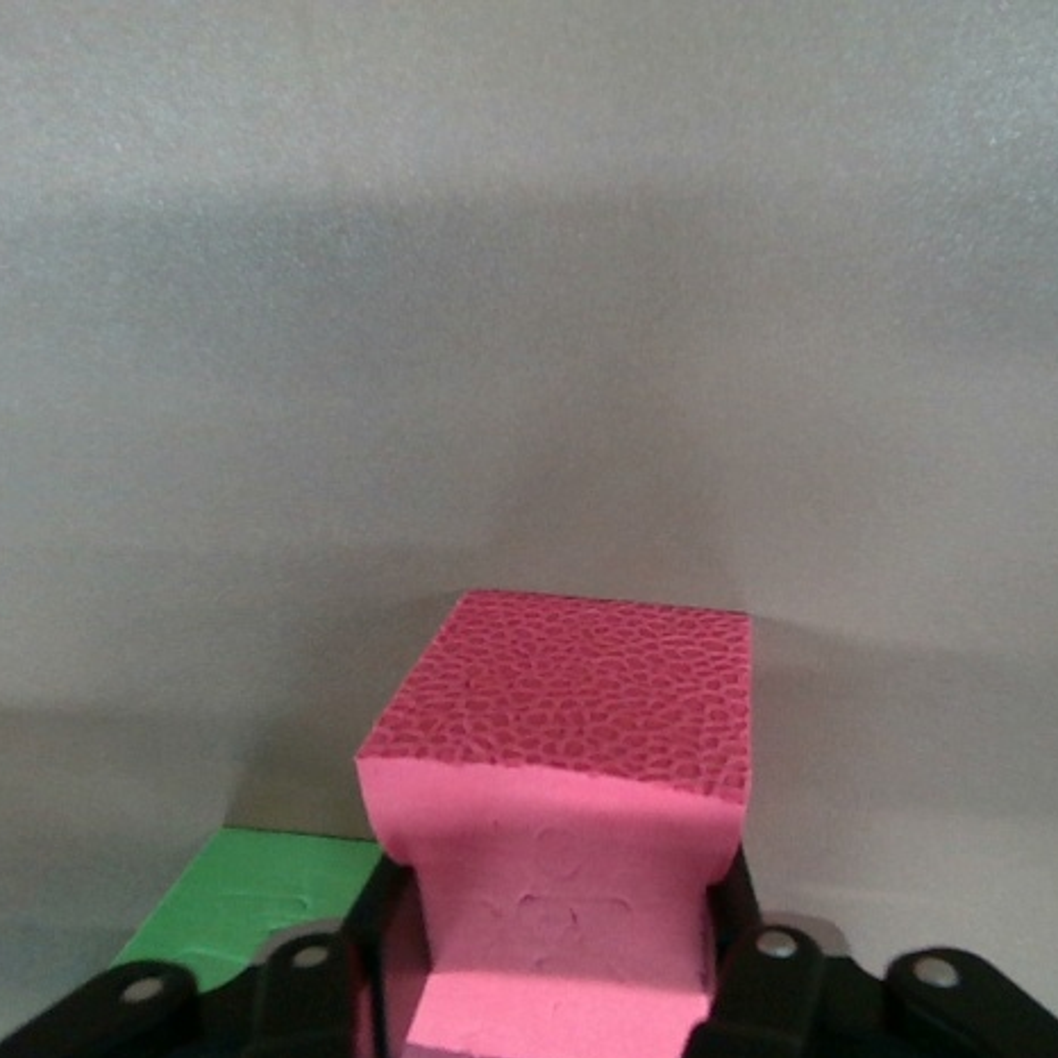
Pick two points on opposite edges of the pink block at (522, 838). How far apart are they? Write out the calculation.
Real size ~ 5.5 cm
Edge pixels: (380, 838), (739, 838)
Size in the image = 739 - 380 = 359 px
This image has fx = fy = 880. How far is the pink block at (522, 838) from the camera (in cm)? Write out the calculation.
Depth = focal length * real size / size in the image = 880 * 5.5 / 359 = 13.5 cm
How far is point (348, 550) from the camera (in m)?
0.184
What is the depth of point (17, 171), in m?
0.165
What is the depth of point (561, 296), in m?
0.160
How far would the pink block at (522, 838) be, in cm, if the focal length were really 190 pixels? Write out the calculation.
Depth = focal length * real size / size in the image = 190 * 5.5 / 359 = 2.9 cm
